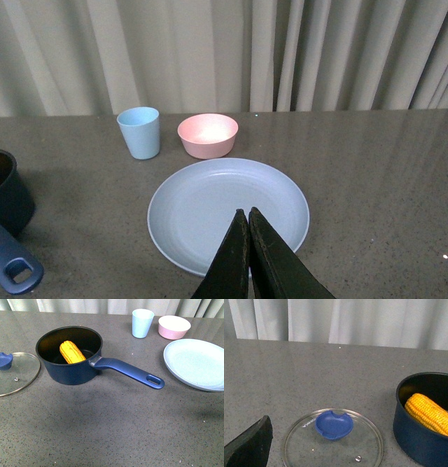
Input: depth of the lid near x=332, y=449
I need it in centimeters. Answer in JSON.
Output: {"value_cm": 39.3}
Input: What's the distance to the spot at x=351, y=463 from the camera position in centimeters? Answer in JSON.
Output: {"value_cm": 37.0}
Input: How far back from the lens is the spot at x=308, y=428 in centimeters? Answer in JSON.
Output: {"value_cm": 43.2}
Input: Which of these is closer to the viewer: the spot at x=263, y=333 or the spot at x=304, y=456? Answer in JSON.
Output: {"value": "spot at x=304, y=456"}
Input: Camera distance of the spot at x=252, y=434 in centimeters? Answer in JSON.
Output: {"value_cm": 8.6}
Input: is the spot at x=374, y=409 closer than 25 cm to the camera
Answer in JSON.
Output: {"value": false}
Input: The spot at x=371, y=427 is how far from the camera in centimeters? Answer in JSON.
Output: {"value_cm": 43.3}
Input: dist the spot at x=263, y=333 to the lid near x=332, y=449 in centimeters? Answer in JSON.
Output: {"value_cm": 48.0}
